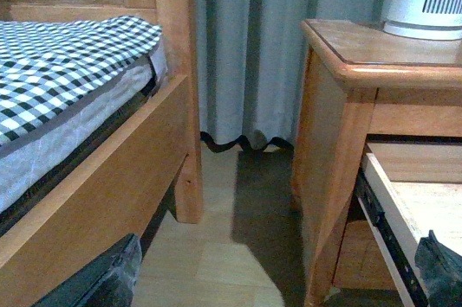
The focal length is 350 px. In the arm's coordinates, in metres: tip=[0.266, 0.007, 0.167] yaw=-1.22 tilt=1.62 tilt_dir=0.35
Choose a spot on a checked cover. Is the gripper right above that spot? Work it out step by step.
Checked cover: pixel (48, 67)
Spot straight below the gripper: below the image
Offset right in the image ~ -0.212 m
Offset up in the image ~ 0.283 m
Image right, in the arm's axes = (cos(yaw), sin(yaw)) = (cos(-1.22), sin(-1.22)) = (0.344, -0.939)
Image up, in the arm's axes = (-sin(yaw), cos(yaw)) = (0.939, 0.344)
Move = offset right * image right + offset up * image up = -0.212 * (0.344, -0.939) + 0.283 * (0.939, 0.344) = (0.193, 0.296) m
New position = tip + move = (0.266, 0.007) + (0.193, 0.296) = (0.459, 0.303) m
Length of the move = sqrt(0.193**2 + 0.296**2) = 0.353 m
Lined up (within 0.02 m)? 0.353 >= 0.02, so no
